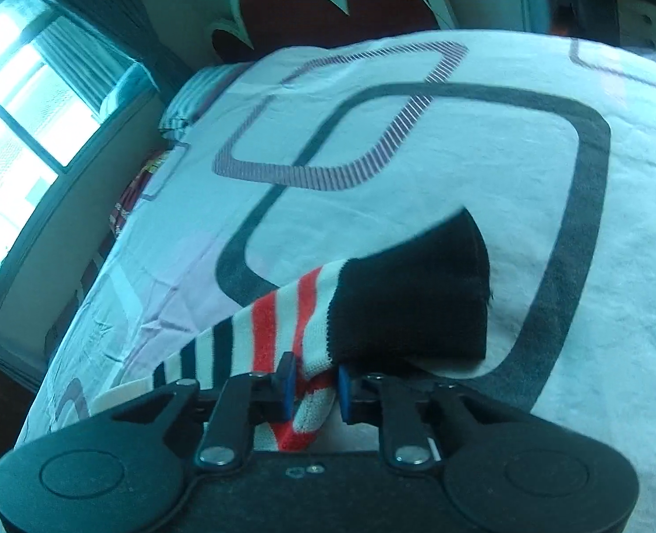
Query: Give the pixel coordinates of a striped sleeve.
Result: <280, 324>
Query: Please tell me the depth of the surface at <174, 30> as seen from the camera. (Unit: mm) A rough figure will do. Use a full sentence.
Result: The camera is separated from the surface at <174, 30> by 1414 millimeters.
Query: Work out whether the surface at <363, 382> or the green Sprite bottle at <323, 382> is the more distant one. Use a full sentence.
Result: This photo doesn't show any green Sprite bottle.
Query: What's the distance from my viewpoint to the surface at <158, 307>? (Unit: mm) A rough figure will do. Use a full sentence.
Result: Relative to the camera, the surface at <158, 307> sits at a depth of 284 millimeters.
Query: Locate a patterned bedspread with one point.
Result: <413, 159>
